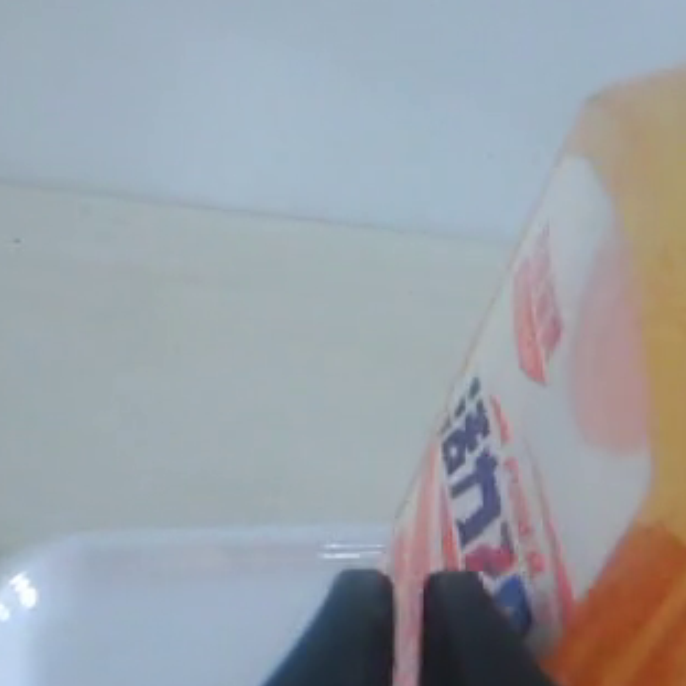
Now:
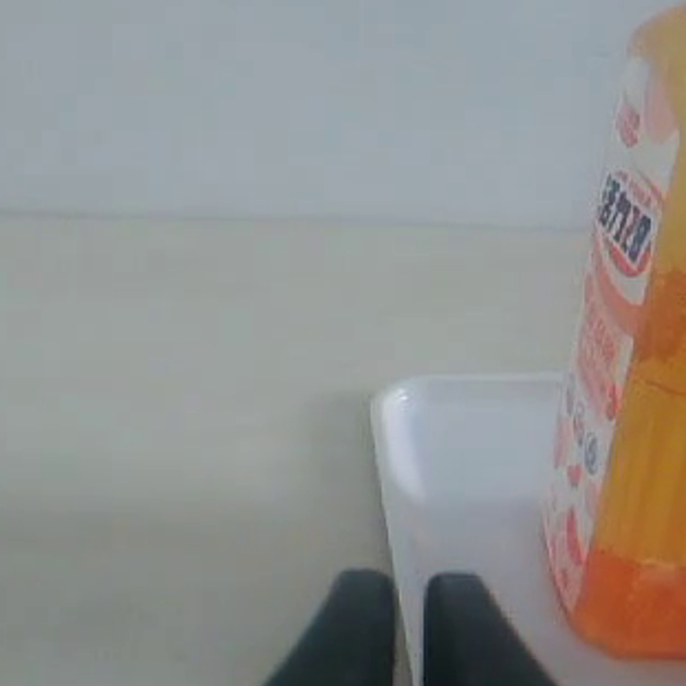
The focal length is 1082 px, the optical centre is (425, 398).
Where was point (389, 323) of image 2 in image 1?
[27, 402]
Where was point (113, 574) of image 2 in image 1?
out of view
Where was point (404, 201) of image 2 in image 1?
[72, 171]
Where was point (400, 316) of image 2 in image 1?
[47, 389]
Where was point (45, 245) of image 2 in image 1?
out of view
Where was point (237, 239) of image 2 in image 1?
out of view
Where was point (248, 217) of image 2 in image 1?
out of view
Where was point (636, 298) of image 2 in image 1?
out of view
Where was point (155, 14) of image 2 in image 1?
out of view
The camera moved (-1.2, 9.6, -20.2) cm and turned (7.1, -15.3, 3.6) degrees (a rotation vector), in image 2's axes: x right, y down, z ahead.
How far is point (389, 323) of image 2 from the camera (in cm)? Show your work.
In image 1: (27, 402)
Lens distortion: small
Corrected for the turn = (27, 402) rotated by (-7.1, 15.3, -3.6) degrees = (335, 548)
Shift in y = 548 − 323 = 225 px
Pixels from centre = 548 − 398 = 150 px
Depth = (focal length × move down − pixels from centre × move ahead) ÷ shift = (1082 × 9.6 − 150 × (-20.2)) ÷ 225 = (10387.2 − (-3030)) ÷ 225 = 13417.2 ÷ 225 = 59.6 cm
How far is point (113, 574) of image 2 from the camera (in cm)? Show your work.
In image 1: out of view, so can't triangulate
Depth ≈ 41.3 cm
